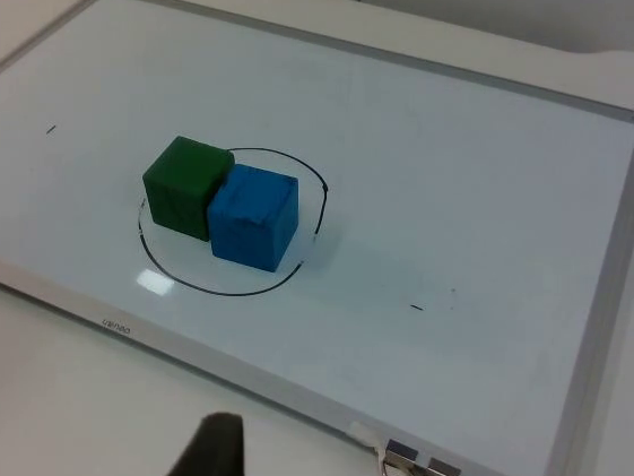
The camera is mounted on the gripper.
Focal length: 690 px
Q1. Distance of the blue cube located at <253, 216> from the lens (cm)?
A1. Close to 45.3 centimetres.

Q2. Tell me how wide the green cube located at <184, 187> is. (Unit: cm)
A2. The green cube located at <184, 187>: about 5.3 centimetres.

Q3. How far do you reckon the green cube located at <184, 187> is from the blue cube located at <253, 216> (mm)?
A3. Looks like 58 millimetres.

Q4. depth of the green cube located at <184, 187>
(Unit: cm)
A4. 47.7 centimetres, roughly.

